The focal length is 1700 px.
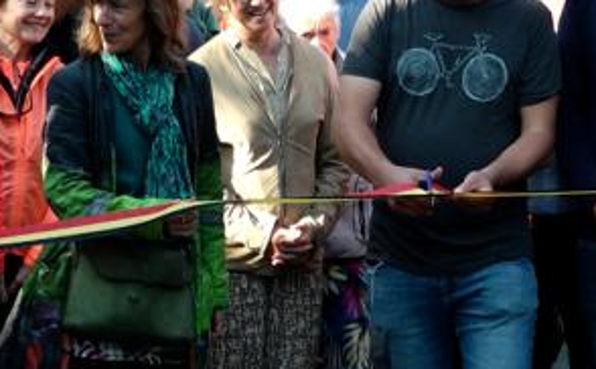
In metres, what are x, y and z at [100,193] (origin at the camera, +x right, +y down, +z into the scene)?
(-0.56, 0.03, 4.81)

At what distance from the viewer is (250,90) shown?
19.0ft

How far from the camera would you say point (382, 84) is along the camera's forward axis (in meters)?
5.39

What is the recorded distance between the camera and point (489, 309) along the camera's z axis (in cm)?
520

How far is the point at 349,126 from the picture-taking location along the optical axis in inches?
211

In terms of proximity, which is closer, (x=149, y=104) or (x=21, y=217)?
(x=149, y=104)

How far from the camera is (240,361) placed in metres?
5.85

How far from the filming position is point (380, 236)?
17.9 ft

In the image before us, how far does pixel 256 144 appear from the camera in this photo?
5.78 metres

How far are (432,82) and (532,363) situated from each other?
1.02m

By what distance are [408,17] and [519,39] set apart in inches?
14.2

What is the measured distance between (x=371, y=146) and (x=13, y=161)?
135cm

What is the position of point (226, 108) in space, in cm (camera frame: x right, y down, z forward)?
(-25, -26, 579)

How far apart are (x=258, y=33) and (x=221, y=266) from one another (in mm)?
1083

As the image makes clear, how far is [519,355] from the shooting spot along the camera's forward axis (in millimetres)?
5216

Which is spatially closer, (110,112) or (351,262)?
(110,112)

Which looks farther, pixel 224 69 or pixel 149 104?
pixel 224 69

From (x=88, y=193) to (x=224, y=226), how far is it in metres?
0.61

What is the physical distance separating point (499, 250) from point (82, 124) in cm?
135

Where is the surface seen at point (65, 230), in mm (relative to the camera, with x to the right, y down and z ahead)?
(-637, 125, 4680)

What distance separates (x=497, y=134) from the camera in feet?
17.3
